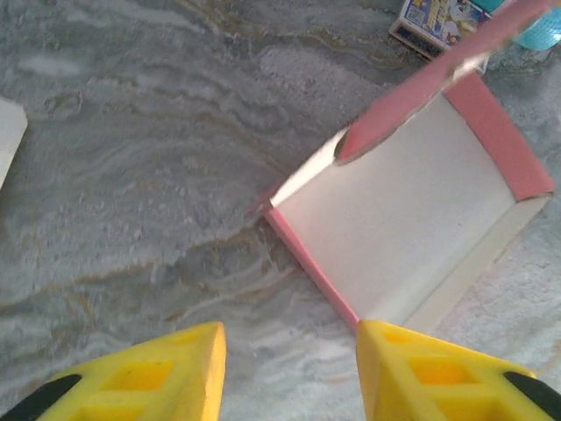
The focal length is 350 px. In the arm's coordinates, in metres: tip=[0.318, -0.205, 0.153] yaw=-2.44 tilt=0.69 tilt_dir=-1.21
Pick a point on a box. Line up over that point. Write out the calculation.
Box: at (429, 25)
Where the gripper would land: (232, 305)
Offset right in the picture ≈ 0.152 m
Offset up in the picture ≈ 0.221 m
Picture right, in the arm's axes = (cos(yaw), sin(yaw)) = (cos(-2.44), sin(-2.44)) = (-0.764, -0.645)
Picture up, in the arm's axes = (-sin(yaw), cos(yaw)) = (0.645, -0.764)
Move = offset right × picture right + offset up × picture up = 0.152 × (-0.764, -0.645) + 0.221 × (0.645, -0.764) = (0.026, -0.267) m
Target = tip + move = (0.318, -0.205) + (0.026, -0.267) = (0.344, -0.472) m
Distance to move = √(0.026² + (-0.267)²) = 0.268 m
Already lined up (within 0.02 m)? 0.268 ≥ 0.02, so no
